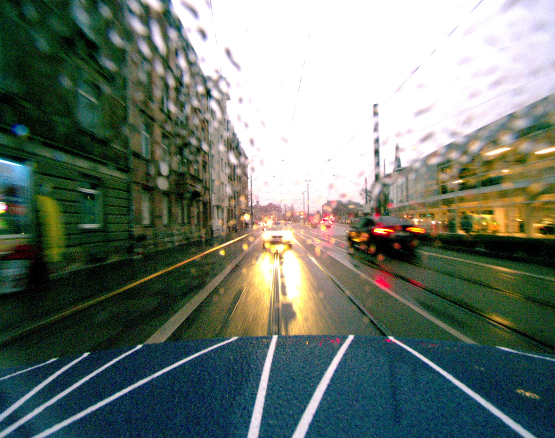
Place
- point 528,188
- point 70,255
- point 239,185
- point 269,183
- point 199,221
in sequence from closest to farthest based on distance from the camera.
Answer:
point 70,255 < point 528,188 < point 199,221 < point 269,183 < point 239,185

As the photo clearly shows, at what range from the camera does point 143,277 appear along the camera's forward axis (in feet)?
22.9

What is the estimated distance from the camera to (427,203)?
20.8 m

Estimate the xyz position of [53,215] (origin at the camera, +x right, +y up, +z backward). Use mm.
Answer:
(-6303, 90, -6294)

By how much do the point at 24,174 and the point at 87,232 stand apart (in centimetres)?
263

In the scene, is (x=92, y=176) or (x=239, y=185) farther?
(x=239, y=185)

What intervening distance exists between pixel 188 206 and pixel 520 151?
24.1 metres

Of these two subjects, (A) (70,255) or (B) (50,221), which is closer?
(B) (50,221)

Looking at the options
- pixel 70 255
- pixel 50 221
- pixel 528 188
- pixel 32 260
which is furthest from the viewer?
pixel 528 188

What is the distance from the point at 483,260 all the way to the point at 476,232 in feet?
35.3

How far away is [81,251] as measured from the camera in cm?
770

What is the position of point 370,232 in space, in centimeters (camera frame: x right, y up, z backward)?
(390, -59, -954)

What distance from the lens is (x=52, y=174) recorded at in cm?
677

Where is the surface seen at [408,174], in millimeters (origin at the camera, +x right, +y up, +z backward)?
(14411, 4856, -24977)

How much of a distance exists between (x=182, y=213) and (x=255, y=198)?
158ft

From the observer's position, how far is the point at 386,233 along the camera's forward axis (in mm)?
8105

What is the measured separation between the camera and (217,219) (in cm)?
2532

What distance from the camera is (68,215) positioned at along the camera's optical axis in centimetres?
724

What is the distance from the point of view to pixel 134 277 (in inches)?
275

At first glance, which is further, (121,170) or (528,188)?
(528,188)

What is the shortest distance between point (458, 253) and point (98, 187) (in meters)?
15.4

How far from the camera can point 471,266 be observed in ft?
24.9

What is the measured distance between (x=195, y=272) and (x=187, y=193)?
29.0 feet
